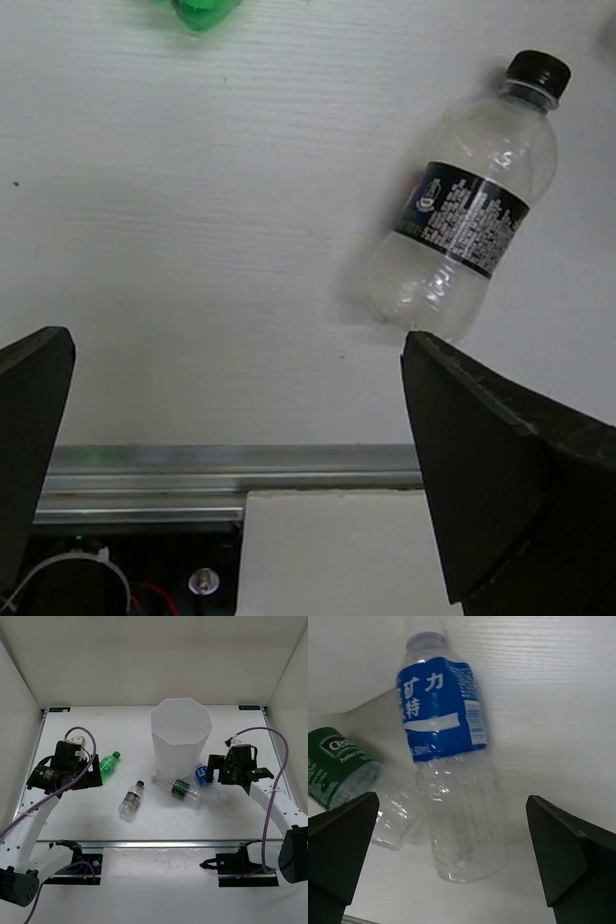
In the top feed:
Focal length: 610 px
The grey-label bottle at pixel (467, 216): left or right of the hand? right
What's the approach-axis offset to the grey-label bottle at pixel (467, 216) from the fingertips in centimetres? 12.4cm
